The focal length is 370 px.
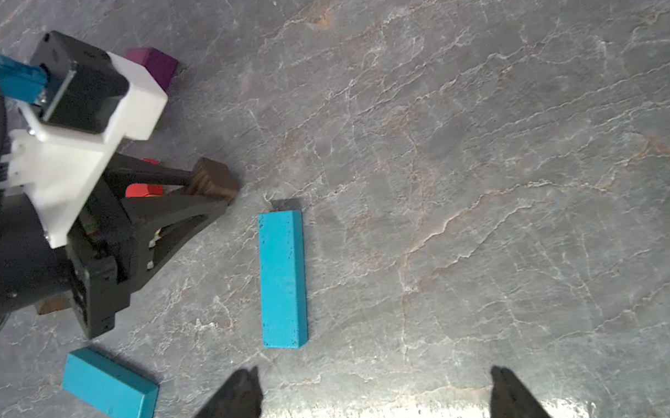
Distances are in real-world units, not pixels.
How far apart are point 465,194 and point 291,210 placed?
12.3 cm

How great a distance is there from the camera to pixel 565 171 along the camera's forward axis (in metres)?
0.220

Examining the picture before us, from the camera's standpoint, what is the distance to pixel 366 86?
267mm

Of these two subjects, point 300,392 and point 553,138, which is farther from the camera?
point 300,392

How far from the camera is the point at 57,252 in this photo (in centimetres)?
20.8

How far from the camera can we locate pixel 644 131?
205 mm

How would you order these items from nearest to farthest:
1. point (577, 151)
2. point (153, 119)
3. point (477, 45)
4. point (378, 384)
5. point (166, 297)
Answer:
point (153, 119), point (577, 151), point (477, 45), point (378, 384), point (166, 297)

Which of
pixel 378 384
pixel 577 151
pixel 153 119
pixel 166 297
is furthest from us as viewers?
pixel 166 297

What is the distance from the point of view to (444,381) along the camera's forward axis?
0.804ft

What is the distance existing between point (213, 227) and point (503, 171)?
0.226 meters

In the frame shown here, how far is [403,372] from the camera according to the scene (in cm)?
25.5

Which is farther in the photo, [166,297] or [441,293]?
[166,297]

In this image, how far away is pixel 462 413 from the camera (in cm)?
24.1

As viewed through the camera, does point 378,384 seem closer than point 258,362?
Yes

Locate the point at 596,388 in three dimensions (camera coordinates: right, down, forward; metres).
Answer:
(0.155, 0.098, 0.213)

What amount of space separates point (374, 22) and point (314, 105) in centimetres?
7.2

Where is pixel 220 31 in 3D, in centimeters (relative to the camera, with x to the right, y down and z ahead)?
(-9.5, -14.1, 31.5)

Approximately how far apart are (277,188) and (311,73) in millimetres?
87

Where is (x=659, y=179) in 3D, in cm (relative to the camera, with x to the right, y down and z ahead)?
(19.1, -1.6, 20.2)

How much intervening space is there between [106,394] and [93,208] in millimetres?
192

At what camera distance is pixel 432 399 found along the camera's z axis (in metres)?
0.248

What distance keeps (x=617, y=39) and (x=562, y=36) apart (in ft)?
0.101

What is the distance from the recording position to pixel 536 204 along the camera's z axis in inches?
8.88
